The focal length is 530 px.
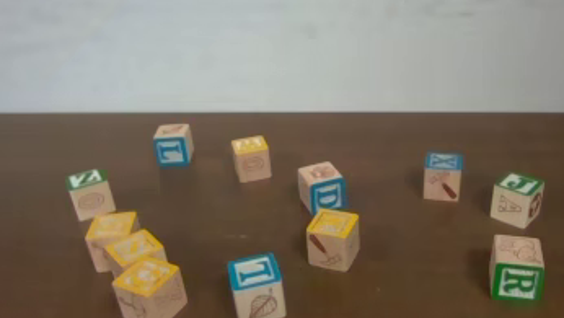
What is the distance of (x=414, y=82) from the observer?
602 mm

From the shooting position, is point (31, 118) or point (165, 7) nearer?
point (165, 7)

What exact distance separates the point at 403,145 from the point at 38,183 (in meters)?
0.361

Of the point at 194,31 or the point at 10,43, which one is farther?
the point at 10,43

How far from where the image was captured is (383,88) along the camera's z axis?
612 mm

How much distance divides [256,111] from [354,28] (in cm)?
15.6

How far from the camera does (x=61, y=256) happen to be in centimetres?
42.7

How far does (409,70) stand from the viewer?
0.596m

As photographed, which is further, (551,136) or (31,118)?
(31,118)

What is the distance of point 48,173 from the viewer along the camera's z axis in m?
0.554

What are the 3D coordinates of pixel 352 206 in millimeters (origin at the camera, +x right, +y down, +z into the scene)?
(62, 41, 451)

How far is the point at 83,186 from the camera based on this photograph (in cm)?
45.9

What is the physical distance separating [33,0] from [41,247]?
12.76 inches

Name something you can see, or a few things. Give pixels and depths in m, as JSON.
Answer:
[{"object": "green cube", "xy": [515, 269], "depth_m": 0.320}]

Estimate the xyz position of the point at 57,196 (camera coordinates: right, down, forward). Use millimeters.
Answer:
(-203, 35, 511)

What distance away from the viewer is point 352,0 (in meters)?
0.570

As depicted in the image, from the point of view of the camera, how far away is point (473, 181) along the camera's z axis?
1.538 feet

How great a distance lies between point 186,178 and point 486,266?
288 mm
